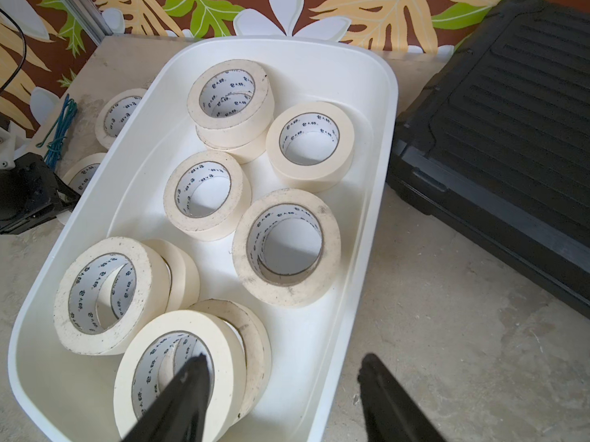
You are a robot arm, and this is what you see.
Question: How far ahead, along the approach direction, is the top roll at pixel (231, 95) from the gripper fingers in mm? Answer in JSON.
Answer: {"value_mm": 388}

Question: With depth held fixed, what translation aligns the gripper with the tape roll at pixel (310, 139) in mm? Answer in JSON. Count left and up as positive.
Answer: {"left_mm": -42, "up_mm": 1}

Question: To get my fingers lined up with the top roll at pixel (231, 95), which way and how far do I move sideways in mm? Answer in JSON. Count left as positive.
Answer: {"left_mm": 78}

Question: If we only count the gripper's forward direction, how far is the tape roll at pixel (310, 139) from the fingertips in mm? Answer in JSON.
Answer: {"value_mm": 347}

